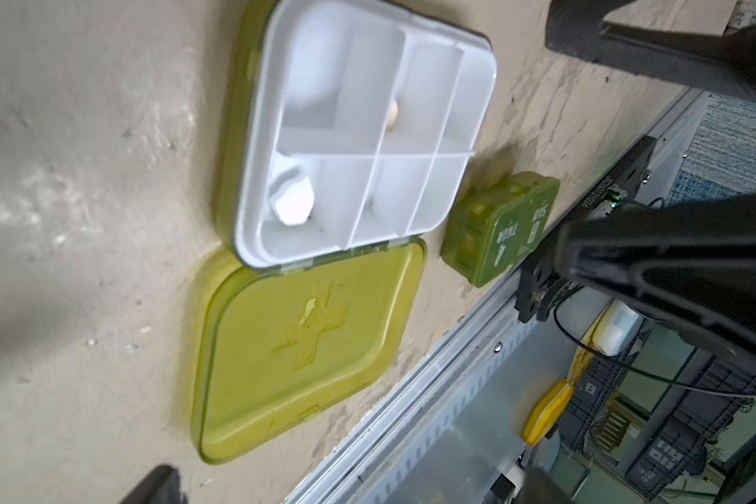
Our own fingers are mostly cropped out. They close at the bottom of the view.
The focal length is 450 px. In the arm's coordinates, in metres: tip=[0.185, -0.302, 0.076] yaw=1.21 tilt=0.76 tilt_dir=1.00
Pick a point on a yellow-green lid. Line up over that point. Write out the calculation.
Yellow-green lid: at (302, 331)
Spot straight below the gripper: (225, 340)
Gap right in the picture ~ 0.028 m
Gap up in the picture ~ -0.017 m (as if seen from straight overhead; perspective puts the point's pixel above the landing spot)
Picture right, in the arm's axes = (cos(yaw), sin(yaw)) = (cos(1.21), sin(1.21)) = (0.353, 0.936)
Picture up, in the arm's axes = (-sin(yaw), cos(yaw)) = (-0.936, 0.353)
Move = gap right * picture right + gap up * picture up = 0.028 * (0.353, 0.936) + (-0.017) * (-0.936, 0.353) = (0.026, 0.020) m
Goal = tip + move = (0.185, -0.302) + (0.026, 0.020) = (0.211, -0.282) m
Distance to move = sqrt(0.026**2 + 0.020**2) = 0.033 m
Already lined up (within 0.02 m)? 0.033 >= 0.02, so no
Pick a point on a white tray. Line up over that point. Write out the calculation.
White tray: at (355, 54)
Spot straight below the gripper: (225, 340)
Gap right in the picture ~ 0.047 m
Gap up in the picture ~ 0.067 m
Picture right, in the arm's axes = (cos(yaw), sin(yaw)) = (cos(1.21), sin(1.21)) = (0.353, 0.936)
Picture up, in the arm's axes = (-sin(yaw), cos(yaw)) = (-0.936, 0.353)
Move = gap right * picture right + gap up * picture up = 0.047 * (0.353, 0.936) + 0.067 * (-0.936, 0.353) = (-0.046, 0.068) m
Goal = tip + move = (0.185, -0.302) + (-0.046, 0.068) = (0.139, -0.234) m
Distance to move = sqrt((-0.046)**2 + 0.068**2) = 0.082 m
Already lined up (within 0.02 m)? 0.082 >= 0.02, so no
